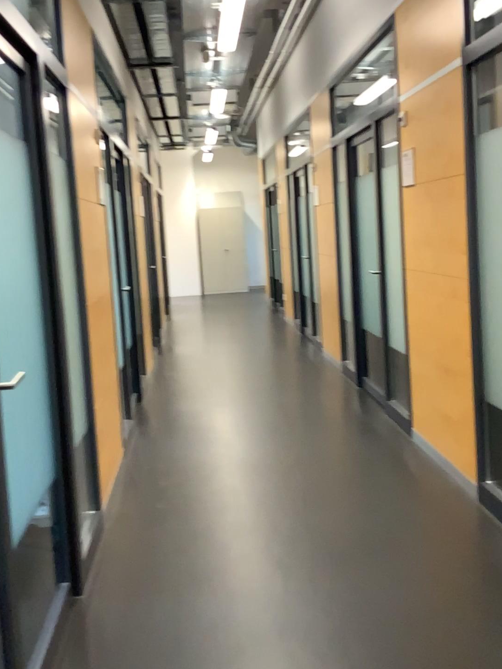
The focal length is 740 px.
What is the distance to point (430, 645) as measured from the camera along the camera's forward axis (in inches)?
97.0

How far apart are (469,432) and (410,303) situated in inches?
32.8

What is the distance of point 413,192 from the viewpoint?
12.9 ft

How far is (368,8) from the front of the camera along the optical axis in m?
4.70

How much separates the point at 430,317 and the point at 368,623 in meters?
1.87

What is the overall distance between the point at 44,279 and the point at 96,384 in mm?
1174

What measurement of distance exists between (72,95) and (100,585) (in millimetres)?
2171

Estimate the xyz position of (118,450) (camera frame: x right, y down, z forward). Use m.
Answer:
(-0.77, 0.66, 4.27)

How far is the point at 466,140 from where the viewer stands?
11.4ft

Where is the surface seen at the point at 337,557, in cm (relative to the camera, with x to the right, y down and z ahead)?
(35, 91, 310)

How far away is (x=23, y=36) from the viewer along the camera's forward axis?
2.49 metres

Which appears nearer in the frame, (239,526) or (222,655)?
(222,655)

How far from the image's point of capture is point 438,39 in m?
3.51

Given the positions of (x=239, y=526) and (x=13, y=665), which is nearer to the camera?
(x=13, y=665)

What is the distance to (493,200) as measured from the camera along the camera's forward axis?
10.3 ft

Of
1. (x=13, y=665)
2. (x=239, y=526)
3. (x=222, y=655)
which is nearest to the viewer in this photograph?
(x=13, y=665)

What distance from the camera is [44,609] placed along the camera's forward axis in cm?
268

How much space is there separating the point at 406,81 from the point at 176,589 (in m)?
2.81

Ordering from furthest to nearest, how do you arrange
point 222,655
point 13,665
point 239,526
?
point 239,526 → point 222,655 → point 13,665

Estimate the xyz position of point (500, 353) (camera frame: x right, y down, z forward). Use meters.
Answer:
(1.07, 0.08, 3.22)

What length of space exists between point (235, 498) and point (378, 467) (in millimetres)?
871

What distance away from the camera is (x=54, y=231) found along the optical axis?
2952 millimetres
